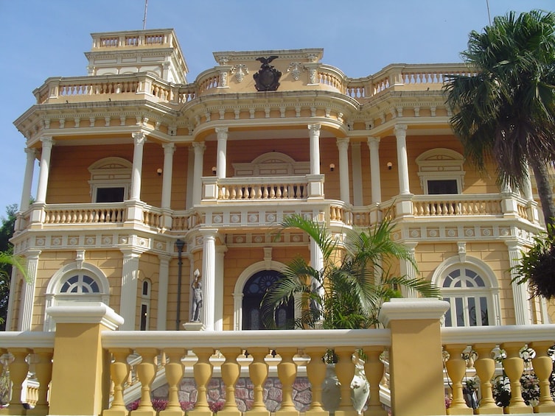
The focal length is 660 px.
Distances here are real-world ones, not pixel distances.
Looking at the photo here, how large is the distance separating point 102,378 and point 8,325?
16016 millimetres

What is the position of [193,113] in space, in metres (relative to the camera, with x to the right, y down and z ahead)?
(-2.69, -3.04, 21.14)

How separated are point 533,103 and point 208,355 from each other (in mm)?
11504

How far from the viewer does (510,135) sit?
15.4 meters

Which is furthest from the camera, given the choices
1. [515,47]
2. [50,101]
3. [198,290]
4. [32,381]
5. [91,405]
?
[50,101]

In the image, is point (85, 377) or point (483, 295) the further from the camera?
point (483, 295)

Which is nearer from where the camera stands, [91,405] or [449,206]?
[91,405]

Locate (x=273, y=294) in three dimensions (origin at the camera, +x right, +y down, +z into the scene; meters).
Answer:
(-0.07, 1.44, 10.94)

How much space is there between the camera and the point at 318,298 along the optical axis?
31.9 ft

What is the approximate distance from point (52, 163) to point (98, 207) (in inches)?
136

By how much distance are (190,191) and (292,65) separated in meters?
5.30

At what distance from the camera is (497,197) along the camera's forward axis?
19578 millimetres

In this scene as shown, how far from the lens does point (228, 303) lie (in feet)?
66.3

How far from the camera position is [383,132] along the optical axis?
21.1 m

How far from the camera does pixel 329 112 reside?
20625 mm

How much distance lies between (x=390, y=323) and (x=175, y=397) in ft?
6.49

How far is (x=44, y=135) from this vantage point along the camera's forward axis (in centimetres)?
2128

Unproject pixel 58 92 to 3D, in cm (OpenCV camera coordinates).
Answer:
(-721, -381, 2177)

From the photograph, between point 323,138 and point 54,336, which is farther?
point 323,138

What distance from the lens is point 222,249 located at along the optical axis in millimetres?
20266

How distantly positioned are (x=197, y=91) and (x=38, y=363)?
17177 mm

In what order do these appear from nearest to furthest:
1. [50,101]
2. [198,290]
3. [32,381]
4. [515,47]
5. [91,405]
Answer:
[91,405]
[32,381]
[515,47]
[198,290]
[50,101]

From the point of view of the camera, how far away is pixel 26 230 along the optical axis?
20359 mm
